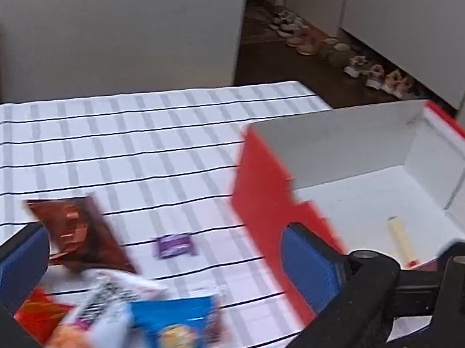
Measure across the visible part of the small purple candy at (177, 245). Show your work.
Actual size ≈ 4.0 cm
Edges: (153, 248), (194, 243)
Size in the image = √((194 - 153)² + (248 - 243)²) = 41 px
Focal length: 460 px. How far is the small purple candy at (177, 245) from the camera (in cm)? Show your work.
Depth = focal length × actual size / size in the image = 460 × 4.0 / 41 = 44.9 cm
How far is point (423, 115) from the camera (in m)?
0.508
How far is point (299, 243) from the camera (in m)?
0.124
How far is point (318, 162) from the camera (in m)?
0.491
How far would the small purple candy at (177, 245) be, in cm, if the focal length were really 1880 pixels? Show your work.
Depth = focal length × actual size / size in the image = 1880 × 4.0 / 41 = 183.4 cm
